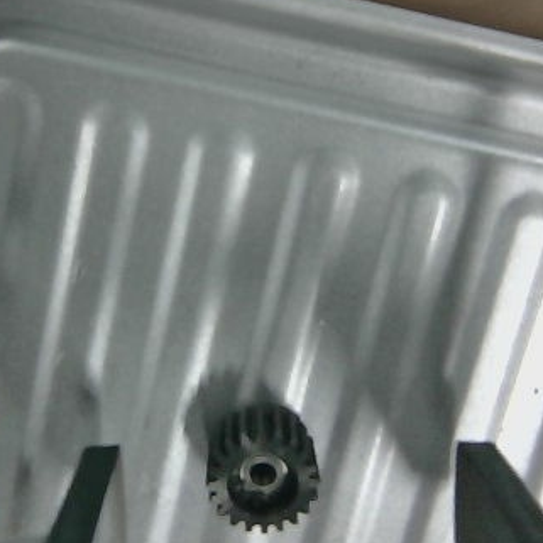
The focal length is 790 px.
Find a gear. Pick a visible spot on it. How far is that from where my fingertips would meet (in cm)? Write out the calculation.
Where the fingertips would meet: at (286, 481), depth ≈ 16.0 cm
Gear: at (261, 464), depth ≈ 15.1 cm
Ahead = object depth − fingertip depth = 15.1 − 16.0 = -0.9 cm
Right of the fingertips ≈ -0.5 cm
Down from the fingertips ≈ -0.7 cm
Total distance = √(ahead² + right² + down²) = √((-0.9)² + (-0.5)² + (-0.7)²) = 1.2 cm
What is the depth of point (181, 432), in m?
0.158
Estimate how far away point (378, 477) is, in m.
0.159
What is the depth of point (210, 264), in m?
0.152
